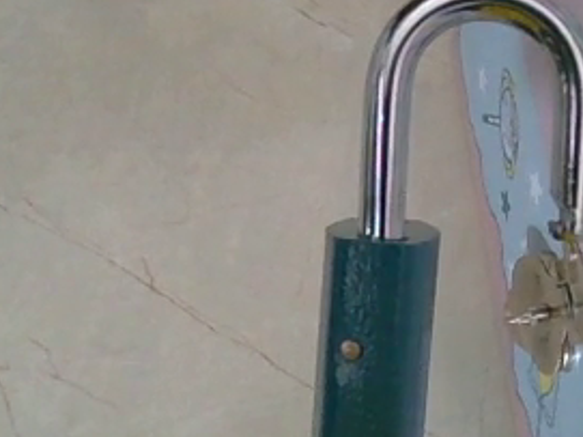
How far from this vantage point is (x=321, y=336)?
0.274 ft

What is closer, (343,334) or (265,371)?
(343,334)

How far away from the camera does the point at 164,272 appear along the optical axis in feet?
0.669

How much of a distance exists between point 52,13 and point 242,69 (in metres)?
0.051

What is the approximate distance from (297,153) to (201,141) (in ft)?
0.080

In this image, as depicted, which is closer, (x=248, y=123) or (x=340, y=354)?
(x=340, y=354)

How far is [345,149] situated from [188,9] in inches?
2.19

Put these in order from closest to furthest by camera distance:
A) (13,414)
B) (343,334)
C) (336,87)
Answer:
(343,334)
(13,414)
(336,87)

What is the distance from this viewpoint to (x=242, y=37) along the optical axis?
0.219 m

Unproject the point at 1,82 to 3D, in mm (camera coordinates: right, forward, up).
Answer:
(-73, 215, 34)

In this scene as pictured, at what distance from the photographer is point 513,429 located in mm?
195

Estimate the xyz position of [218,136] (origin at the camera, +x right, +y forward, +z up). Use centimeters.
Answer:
(-1.8, 21.2, 2.0)

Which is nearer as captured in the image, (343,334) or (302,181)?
(343,334)

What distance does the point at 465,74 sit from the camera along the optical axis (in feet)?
0.683

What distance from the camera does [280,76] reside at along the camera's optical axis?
0.216 meters

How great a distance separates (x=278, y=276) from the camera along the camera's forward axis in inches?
8.01

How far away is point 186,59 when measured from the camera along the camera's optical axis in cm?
21.7

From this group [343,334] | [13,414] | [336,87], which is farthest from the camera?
[336,87]

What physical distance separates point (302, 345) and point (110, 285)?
0.155 ft

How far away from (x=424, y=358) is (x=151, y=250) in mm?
131

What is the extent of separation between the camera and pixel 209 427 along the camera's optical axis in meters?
0.195

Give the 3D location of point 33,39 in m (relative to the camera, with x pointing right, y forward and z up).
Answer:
(-0.066, 0.218, 0.046)
